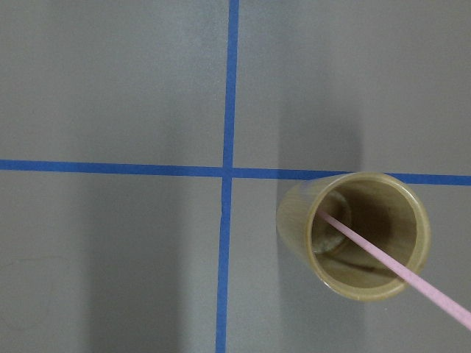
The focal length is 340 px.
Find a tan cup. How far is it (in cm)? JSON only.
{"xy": [373, 204], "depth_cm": 29.2}
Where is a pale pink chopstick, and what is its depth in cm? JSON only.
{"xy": [455, 310], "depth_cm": 18.1}
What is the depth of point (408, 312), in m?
0.350
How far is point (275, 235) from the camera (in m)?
0.347
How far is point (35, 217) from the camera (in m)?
0.338
